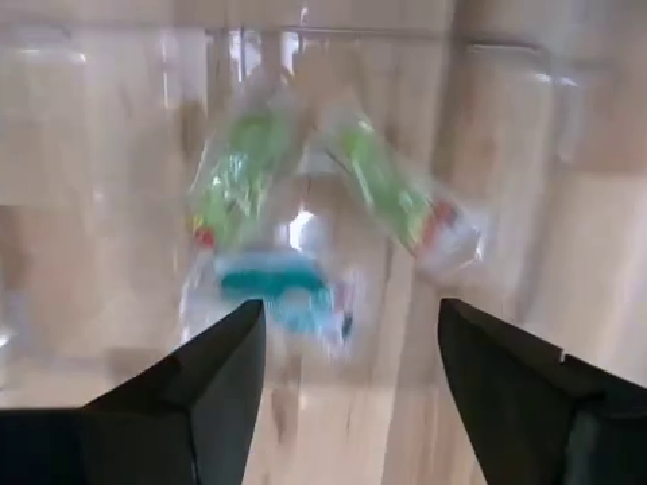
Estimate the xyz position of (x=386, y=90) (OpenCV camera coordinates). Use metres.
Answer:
(0.023, -0.056, 0.161)

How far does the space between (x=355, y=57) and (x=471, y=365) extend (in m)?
0.116

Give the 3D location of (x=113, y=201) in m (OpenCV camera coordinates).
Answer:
(-0.084, -0.017, 0.174)

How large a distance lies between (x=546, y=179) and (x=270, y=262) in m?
0.114

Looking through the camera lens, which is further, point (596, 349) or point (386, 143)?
point (596, 349)

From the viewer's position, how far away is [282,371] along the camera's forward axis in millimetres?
197

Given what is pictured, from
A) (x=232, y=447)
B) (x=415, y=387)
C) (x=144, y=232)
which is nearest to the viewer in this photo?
(x=232, y=447)

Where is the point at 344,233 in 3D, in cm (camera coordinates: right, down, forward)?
(0.8, -0.4, 17.8)

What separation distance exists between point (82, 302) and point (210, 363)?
0.145m

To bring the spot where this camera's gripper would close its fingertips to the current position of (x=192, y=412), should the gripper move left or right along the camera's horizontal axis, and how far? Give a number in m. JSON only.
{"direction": "left", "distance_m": 0.027}

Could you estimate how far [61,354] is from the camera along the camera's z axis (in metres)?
0.195

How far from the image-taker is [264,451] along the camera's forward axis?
0.211 metres

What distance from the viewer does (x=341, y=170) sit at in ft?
0.557

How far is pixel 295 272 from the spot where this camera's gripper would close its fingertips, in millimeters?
73

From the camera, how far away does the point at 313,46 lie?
0.156 m

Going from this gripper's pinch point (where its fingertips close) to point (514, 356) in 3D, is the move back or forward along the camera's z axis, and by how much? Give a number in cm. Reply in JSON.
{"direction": "back", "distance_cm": 3.6}

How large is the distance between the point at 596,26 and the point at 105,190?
0.192 m

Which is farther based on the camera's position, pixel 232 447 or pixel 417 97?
pixel 417 97

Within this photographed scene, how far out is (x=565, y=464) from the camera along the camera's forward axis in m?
0.061

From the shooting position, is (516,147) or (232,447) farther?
(516,147)

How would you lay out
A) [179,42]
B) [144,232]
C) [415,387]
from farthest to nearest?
[415,387]
[144,232]
[179,42]

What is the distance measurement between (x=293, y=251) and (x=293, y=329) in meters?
0.036

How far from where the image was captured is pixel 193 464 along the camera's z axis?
6.0 cm

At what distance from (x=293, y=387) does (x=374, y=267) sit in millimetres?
68

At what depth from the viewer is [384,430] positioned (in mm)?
207

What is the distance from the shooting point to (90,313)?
0.620ft

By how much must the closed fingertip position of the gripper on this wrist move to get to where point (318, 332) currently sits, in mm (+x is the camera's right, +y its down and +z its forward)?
(-11, 21, 82)
